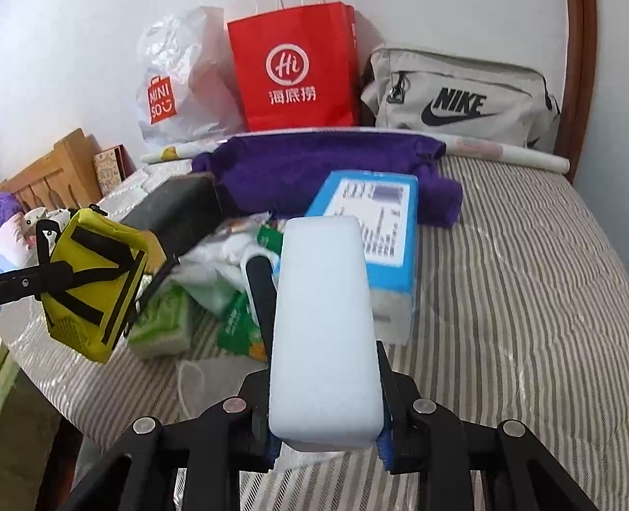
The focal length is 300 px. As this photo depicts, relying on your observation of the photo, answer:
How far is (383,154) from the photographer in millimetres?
438

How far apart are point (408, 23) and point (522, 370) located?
63.2cm

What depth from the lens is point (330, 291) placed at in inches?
3.96

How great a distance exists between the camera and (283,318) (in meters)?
0.095

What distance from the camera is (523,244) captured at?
268mm

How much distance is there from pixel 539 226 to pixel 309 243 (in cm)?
32.7

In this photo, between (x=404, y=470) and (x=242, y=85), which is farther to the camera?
(x=242, y=85)

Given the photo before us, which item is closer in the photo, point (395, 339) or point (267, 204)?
point (395, 339)

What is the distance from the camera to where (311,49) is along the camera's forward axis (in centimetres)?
45.5

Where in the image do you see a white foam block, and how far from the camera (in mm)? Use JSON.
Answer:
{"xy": [323, 325], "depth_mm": 92}

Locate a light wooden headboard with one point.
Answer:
(55, 169)

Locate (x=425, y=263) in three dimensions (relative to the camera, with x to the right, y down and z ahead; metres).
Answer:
(0.102, 0.007, 0.263)

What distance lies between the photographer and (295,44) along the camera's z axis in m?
0.454

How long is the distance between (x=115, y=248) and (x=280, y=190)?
0.193 meters

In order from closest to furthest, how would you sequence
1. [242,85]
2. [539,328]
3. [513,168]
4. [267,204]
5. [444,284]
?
[539,328]
[444,284]
[267,204]
[513,168]
[242,85]

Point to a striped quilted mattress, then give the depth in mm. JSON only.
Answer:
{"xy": [542, 282], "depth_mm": 228}

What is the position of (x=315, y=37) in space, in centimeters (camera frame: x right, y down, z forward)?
(-0.4, -39.4, 43.9)

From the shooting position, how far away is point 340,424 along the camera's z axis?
0.225ft

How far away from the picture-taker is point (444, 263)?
0.856 feet

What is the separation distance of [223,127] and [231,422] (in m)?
0.627
